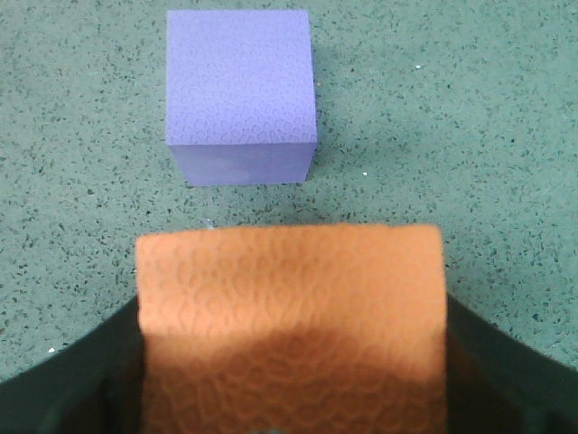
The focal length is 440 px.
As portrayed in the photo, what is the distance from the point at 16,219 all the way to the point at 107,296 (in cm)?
6.1

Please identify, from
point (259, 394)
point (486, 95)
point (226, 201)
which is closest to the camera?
point (259, 394)

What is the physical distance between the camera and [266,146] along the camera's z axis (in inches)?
7.06

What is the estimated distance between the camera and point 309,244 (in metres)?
0.085

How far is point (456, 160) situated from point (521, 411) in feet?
0.639

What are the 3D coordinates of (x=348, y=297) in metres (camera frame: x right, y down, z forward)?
(0.011, 0.019, 0.084)

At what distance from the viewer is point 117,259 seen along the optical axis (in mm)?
219

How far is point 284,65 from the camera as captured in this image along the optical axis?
185 millimetres

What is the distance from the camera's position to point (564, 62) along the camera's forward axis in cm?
26.1

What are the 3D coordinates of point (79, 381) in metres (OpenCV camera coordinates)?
(-0.032, 0.028, 0.068)

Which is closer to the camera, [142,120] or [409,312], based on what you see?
[409,312]

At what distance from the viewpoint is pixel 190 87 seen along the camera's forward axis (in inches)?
7.10

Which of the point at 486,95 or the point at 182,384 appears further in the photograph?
the point at 486,95

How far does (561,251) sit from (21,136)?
0.287 m

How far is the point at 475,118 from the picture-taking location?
249 millimetres

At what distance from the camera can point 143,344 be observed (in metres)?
0.082

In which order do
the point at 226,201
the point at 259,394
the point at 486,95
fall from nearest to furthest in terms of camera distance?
the point at 259,394, the point at 226,201, the point at 486,95

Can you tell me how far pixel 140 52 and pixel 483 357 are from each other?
0.764 ft

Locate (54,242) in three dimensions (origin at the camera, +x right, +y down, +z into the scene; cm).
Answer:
(-11.6, 2.3, 21.9)

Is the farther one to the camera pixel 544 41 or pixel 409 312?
pixel 544 41

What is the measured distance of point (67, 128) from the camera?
0.769 feet

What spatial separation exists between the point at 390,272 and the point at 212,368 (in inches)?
1.48

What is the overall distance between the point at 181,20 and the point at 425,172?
0.469 ft
